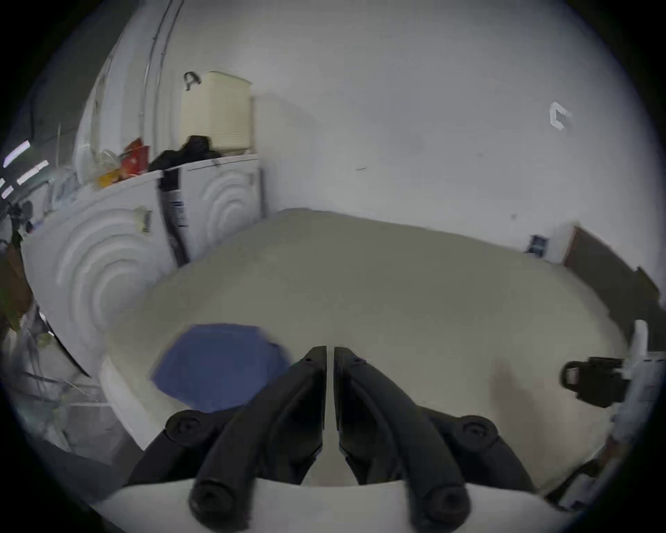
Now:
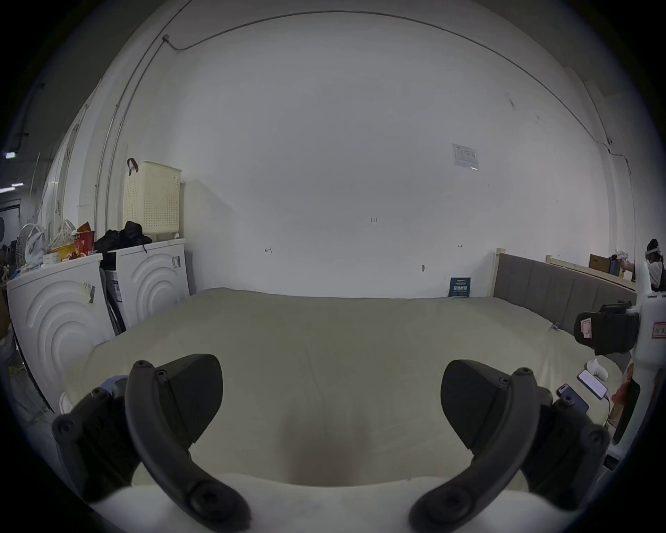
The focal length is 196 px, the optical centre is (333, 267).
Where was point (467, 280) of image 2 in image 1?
[545, 242]
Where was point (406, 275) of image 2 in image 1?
[498, 220]
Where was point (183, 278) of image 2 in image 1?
[256, 198]
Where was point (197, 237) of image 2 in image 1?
[271, 155]
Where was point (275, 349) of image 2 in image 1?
[404, 277]
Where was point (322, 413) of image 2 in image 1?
[479, 351]
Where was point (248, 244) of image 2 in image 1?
[337, 161]
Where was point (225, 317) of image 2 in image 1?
[324, 238]
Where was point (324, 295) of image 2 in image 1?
[417, 225]
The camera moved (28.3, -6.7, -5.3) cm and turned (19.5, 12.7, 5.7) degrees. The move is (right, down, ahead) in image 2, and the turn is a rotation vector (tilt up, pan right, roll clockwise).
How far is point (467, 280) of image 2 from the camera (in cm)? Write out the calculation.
In image 1: (545, 242)
Lens distortion: too large to triangulate
Depth ≈ 116.3 cm
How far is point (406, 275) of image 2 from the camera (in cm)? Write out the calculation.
In image 1: (498, 220)
Lens distortion: too large to triangulate
Depth ≈ 117.0 cm
